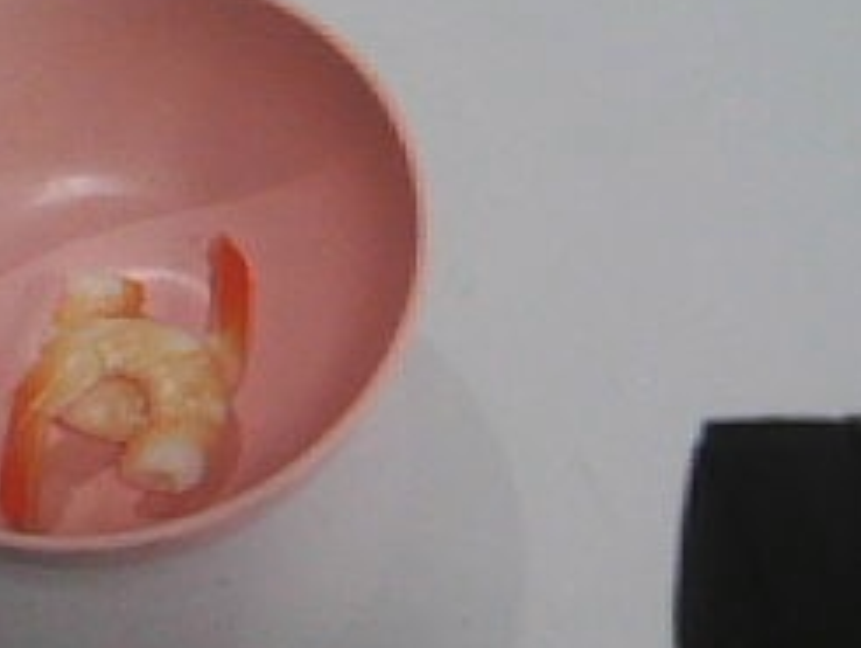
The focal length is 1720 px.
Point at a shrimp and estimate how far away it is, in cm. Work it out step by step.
Position in the image: (131, 380)
Opposite edges: (37, 357), (228, 414)
Apparent size = sqrt((228 - 37)^2 + (414 - 357)^2) = 199 px
Actual size: about 4.3 cm
Distance = focal length * actual size / apparent size = 1720 * 4.3 / 199 = 37.2 cm
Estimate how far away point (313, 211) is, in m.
0.38
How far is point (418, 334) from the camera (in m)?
0.39
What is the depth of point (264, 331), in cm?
37.7
